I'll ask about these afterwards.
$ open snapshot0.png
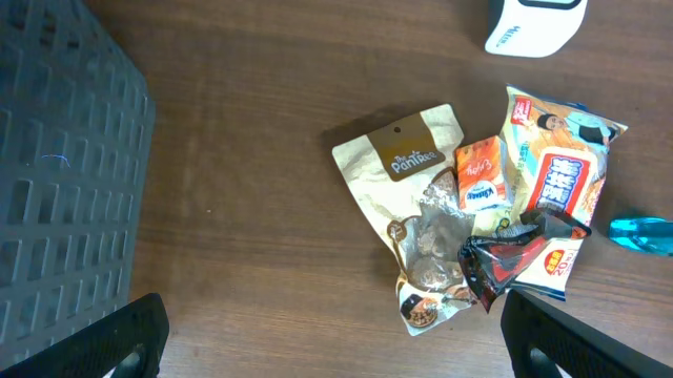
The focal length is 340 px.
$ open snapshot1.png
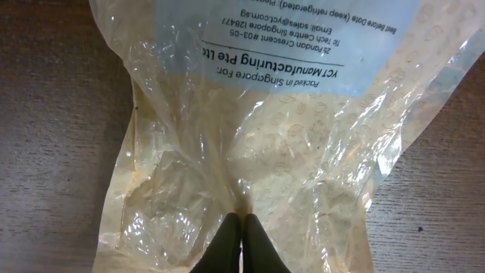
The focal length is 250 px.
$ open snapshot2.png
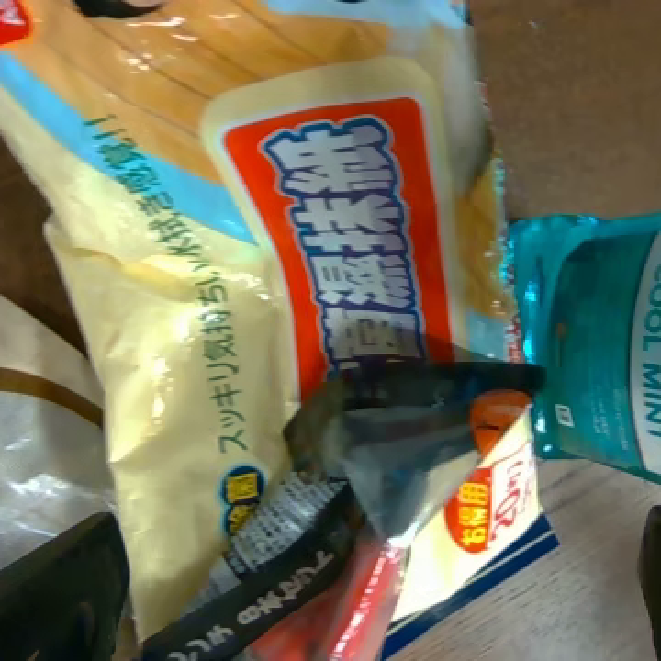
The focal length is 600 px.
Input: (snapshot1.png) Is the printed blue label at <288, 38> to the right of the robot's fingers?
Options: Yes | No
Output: Yes
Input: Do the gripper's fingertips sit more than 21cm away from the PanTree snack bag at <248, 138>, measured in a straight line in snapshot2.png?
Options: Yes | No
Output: No
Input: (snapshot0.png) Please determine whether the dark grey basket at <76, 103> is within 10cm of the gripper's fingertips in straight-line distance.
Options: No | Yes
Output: No
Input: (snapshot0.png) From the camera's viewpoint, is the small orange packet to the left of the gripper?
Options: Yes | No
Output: No
